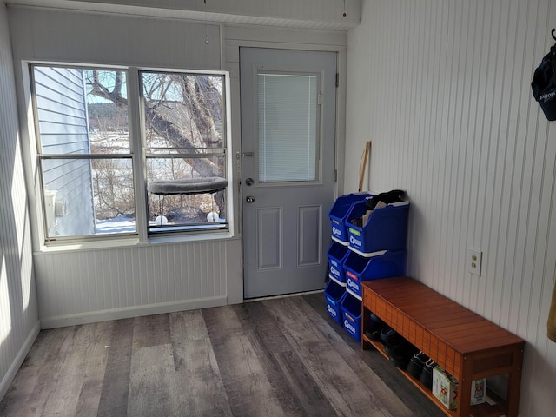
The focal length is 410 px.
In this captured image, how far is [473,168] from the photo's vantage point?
7.13ft

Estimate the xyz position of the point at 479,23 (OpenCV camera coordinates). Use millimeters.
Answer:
(1020, -932, 2086)

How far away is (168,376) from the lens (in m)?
2.48

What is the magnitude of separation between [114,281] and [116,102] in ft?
4.46

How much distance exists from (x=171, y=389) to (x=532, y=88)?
7.74 feet

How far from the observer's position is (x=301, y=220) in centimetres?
363

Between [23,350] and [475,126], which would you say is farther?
[23,350]

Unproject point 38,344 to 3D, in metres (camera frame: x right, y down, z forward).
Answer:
(-1.66, 0.94, 2.87)

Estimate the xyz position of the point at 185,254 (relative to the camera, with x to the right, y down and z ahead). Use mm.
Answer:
(-747, 368, 3336)

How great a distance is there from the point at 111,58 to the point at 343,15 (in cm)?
176

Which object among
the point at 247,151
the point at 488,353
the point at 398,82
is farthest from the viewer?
the point at 247,151

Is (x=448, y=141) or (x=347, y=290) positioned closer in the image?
(x=448, y=141)

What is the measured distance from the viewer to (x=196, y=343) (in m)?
2.87

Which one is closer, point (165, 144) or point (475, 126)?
point (475, 126)

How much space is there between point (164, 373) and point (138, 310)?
2.92ft

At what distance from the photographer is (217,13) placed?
294 centimetres

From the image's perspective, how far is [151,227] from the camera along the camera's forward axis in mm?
3377

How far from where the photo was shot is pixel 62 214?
3.11 meters

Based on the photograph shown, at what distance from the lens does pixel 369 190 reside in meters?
3.27

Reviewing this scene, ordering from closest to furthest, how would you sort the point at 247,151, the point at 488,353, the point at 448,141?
the point at 488,353 < the point at 448,141 < the point at 247,151

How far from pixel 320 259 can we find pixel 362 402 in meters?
1.63

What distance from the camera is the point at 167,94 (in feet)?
10.6

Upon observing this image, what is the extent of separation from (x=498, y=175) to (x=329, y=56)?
1.96 metres
